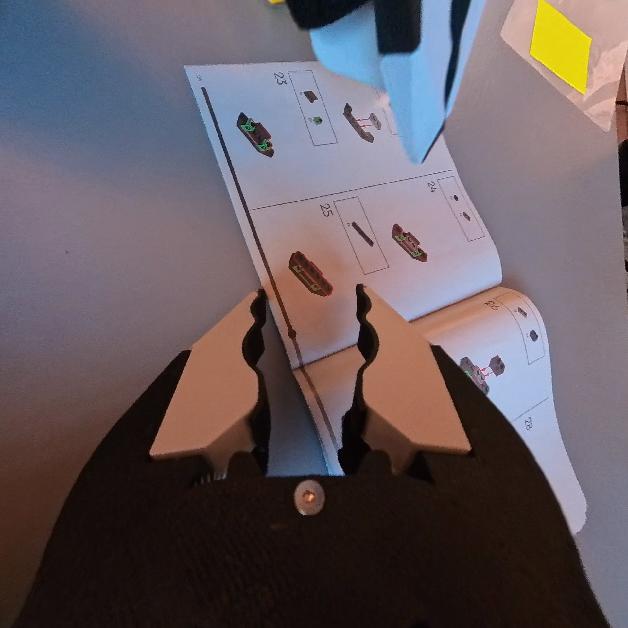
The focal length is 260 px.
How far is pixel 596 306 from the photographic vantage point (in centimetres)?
23.7

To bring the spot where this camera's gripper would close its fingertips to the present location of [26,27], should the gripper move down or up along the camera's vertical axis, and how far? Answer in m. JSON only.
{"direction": "up", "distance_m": 0.138}

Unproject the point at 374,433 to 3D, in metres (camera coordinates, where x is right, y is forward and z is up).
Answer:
(0.016, 0.070, -0.032)

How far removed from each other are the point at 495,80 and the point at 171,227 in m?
0.305

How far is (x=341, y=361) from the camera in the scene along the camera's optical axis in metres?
0.164

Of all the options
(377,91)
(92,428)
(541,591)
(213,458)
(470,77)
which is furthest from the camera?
(470,77)

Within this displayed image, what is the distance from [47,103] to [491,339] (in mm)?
292

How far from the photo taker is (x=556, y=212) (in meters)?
0.237

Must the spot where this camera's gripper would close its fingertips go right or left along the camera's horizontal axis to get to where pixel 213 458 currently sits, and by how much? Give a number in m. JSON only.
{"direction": "left", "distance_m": 0.023}

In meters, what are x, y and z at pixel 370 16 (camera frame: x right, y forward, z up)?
(0.021, 0.097, 0.109)

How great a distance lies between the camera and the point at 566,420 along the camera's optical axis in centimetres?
21.0

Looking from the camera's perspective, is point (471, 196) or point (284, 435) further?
point (471, 196)

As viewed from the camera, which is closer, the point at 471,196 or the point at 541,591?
the point at 541,591

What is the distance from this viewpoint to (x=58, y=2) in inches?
5.70

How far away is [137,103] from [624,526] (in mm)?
460

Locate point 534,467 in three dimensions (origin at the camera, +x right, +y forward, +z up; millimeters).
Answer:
(49, 58, -34)

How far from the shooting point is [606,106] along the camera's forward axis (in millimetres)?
280

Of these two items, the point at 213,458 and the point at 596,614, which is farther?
the point at 213,458

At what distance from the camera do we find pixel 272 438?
0.486 ft

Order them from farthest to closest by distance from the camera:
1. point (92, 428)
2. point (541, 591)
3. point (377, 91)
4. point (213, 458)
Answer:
1. point (377, 91)
2. point (92, 428)
3. point (213, 458)
4. point (541, 591)

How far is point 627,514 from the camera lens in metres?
0.215

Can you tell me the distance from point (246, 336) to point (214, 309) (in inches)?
2.34

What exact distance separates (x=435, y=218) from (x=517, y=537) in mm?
194

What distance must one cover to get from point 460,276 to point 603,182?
0.218 m

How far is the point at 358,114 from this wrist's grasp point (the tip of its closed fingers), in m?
0.141

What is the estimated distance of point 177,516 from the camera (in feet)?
0.156

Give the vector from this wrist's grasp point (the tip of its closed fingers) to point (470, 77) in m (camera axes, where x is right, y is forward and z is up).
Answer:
(0.137, 0.075, 0.192)
